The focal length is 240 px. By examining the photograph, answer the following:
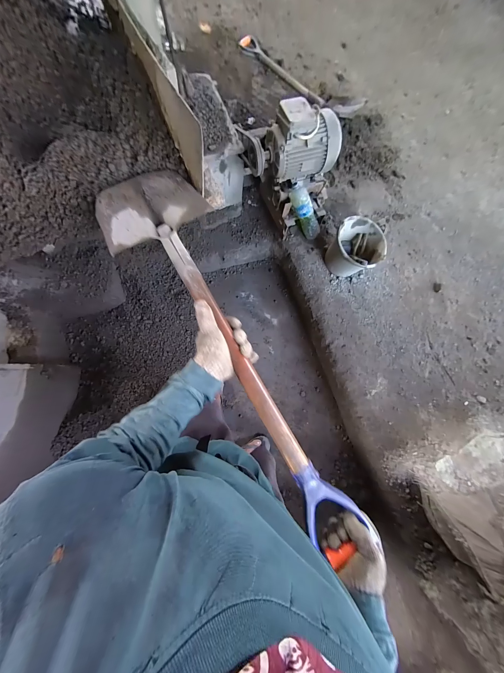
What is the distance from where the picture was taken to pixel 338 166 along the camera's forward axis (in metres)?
1.451

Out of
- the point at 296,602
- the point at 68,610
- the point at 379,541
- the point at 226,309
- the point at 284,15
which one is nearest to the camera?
the point at 68,610

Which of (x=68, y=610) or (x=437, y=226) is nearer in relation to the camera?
(x=68, y=610)

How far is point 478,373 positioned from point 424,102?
1652 millimetres

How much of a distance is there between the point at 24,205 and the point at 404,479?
1.574 metres

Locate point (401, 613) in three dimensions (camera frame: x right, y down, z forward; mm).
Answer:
(594, 1097, 955)

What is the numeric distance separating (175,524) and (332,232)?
1446 mm

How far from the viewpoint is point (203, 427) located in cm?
62.4

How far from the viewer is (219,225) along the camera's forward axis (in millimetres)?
1297

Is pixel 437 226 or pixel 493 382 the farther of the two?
pixel 437 226

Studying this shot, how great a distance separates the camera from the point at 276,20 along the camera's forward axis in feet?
4.945

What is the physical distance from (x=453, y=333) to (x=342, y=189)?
3.336ft

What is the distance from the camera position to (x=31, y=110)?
58.0 centimetres

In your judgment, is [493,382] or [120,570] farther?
[493,382]

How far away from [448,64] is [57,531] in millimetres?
2695

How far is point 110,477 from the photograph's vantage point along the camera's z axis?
0.181 m

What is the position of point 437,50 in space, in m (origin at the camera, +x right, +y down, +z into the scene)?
(1.216, -1.867, 1.574)

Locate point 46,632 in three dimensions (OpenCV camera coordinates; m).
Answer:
(-0.093, 0.133, 0.108)

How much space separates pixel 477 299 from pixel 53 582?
1.828 m

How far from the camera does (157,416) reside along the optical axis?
1.297 feet

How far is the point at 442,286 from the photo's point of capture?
4.344 ft

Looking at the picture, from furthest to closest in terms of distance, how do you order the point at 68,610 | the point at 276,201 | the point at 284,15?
the point at 284,15
the point at 276,201
the point at 68,610

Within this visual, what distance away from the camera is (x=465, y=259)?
135.9 cm
